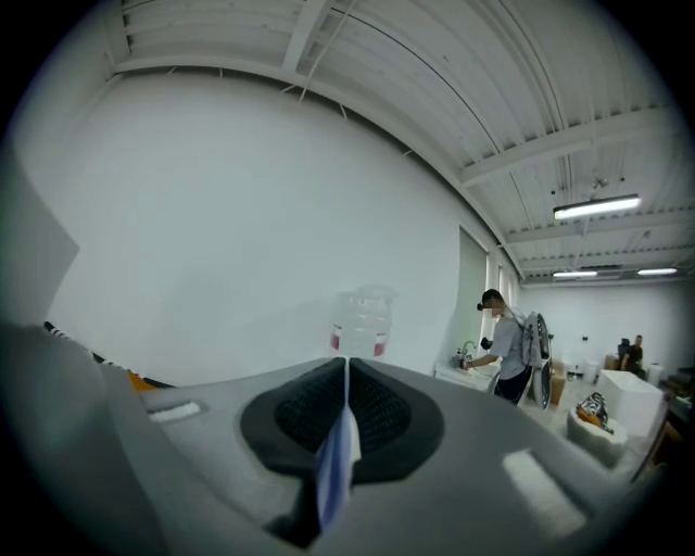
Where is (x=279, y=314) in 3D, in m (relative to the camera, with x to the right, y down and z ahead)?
(-0.347, 0.182, 0.796)

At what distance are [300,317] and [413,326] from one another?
0.88m

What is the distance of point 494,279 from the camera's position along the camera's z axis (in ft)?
8.56

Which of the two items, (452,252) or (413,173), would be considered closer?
(413,173)

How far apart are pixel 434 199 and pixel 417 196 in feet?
1.00

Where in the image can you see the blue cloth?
(338, 468)

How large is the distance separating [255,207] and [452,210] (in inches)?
78.26

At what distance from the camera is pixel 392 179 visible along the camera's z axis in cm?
121.6

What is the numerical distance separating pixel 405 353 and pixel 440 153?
6.549 feet

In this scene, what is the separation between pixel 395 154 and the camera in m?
1.27

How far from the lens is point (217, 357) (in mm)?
638

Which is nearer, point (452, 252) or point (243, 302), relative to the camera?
point (243, 302)

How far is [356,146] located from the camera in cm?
107.1

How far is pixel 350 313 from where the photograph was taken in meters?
0.68

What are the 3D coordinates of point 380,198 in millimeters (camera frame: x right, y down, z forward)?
(248, -603, 1140)

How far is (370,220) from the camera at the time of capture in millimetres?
1083

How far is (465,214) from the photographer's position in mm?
1835

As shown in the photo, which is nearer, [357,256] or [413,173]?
[357,256]
